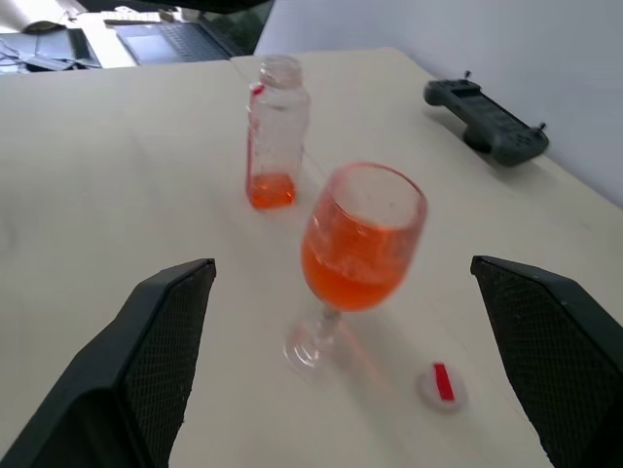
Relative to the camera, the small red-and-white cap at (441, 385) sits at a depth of 30 centimetres.
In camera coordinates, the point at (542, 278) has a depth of 8 centimetres.
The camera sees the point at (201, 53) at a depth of 106 centimetres.
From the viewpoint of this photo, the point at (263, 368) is 31 centimetres away.
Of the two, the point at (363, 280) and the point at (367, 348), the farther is the point at (367, 348).
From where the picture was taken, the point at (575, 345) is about 7 centimetres away.
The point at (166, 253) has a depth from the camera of 37 centimetres.
